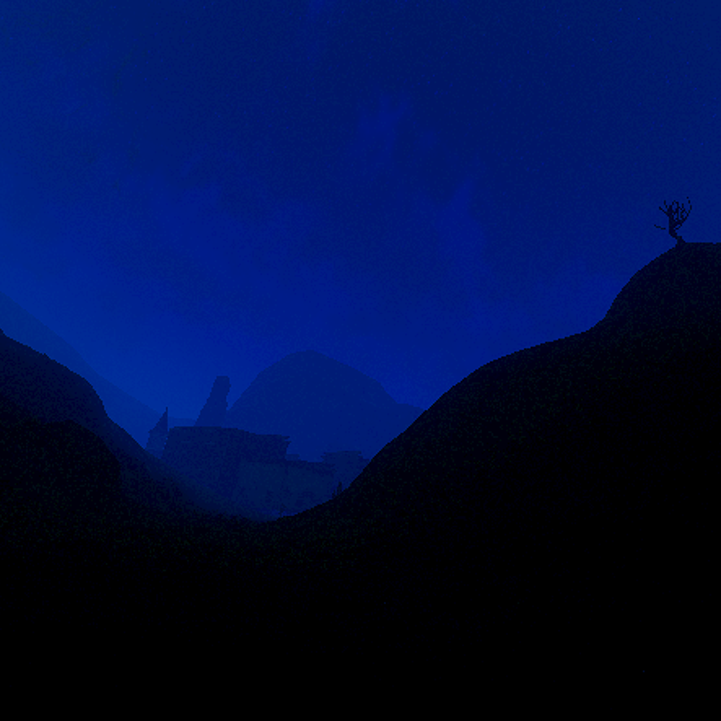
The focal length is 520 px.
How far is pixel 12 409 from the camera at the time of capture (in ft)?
93.1

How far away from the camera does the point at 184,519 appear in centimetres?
2768

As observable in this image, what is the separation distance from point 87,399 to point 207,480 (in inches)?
1492

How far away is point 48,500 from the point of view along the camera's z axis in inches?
701

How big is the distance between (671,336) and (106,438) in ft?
134

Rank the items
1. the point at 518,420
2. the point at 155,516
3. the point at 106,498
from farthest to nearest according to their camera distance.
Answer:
1. the point at 155,516
2. the point at 106,498
3. the point at 518,420

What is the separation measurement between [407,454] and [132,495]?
17.3m

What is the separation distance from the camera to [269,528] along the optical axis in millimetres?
22707

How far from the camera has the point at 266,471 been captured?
77527 mm

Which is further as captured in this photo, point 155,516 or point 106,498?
point 155,516

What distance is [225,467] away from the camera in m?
81.4

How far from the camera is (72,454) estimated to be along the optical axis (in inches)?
935

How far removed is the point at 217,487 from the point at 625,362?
236 ft

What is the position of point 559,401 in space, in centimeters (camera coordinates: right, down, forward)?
(695, 142, 1771)

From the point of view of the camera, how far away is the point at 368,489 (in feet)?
76.1

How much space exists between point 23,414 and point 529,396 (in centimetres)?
2564

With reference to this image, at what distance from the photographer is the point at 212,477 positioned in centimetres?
8111

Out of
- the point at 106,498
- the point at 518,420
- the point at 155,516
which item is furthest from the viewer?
the point at 155,516

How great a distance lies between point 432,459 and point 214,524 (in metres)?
12.9

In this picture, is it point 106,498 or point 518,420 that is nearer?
point 518,420

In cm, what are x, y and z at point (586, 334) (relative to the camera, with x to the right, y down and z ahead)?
(1218, -139, 2694)

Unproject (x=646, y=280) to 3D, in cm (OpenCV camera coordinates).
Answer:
(1816, -503, 3124)
